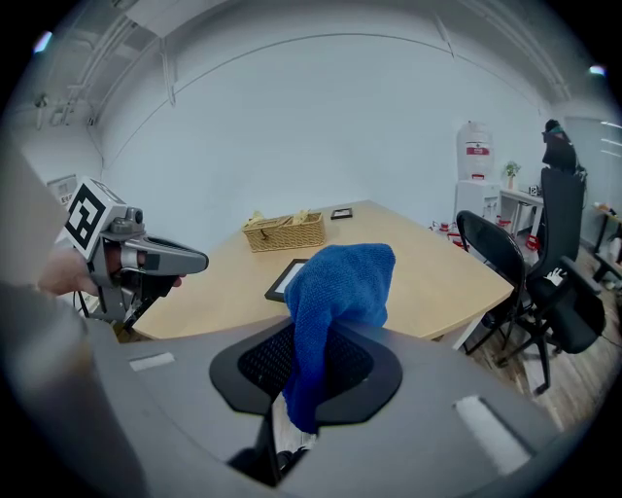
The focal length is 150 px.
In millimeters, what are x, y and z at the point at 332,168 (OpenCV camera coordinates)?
(154, -534, 960)

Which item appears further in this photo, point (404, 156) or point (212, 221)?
point (212, 221)

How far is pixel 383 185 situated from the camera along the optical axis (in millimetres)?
990

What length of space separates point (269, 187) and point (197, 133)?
77.9 centimetres

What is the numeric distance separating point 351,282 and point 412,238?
1.422ft

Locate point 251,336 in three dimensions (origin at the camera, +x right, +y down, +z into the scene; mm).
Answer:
(-32, 49, 68)

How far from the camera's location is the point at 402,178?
0.959 metres

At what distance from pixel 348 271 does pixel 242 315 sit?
28.1cm

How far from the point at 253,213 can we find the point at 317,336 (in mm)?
1162

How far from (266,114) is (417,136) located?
1.115 m

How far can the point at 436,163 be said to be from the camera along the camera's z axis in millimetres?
881

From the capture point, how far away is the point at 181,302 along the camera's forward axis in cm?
34.6

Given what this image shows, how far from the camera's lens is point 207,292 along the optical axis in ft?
1.238

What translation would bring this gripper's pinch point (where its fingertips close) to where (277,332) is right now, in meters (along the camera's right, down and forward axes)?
(-0.012, -0.004, -0.032)

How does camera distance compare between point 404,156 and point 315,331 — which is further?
point 404,156

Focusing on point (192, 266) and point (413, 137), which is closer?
point (192, 266)

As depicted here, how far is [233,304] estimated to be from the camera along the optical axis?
0.313 m

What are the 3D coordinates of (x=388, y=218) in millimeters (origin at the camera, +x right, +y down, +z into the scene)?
(352, -120, 618)

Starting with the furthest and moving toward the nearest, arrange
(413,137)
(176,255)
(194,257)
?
(413,137) > (194,257) > (176,255)

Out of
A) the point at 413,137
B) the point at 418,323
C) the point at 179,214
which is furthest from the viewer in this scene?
the point at 179,214

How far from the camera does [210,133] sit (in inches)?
32.97

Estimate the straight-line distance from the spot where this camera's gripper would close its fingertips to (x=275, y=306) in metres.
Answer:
0.207

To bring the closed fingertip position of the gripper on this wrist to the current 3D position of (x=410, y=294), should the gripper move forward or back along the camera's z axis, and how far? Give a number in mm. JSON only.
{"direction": "forward", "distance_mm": 126}

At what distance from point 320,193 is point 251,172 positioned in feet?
1.749

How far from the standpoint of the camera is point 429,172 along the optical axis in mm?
919

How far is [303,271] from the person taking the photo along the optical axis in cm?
9.7

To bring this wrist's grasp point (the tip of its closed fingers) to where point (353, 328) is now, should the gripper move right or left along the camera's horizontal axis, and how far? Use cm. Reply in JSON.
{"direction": "right", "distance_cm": 3.3}
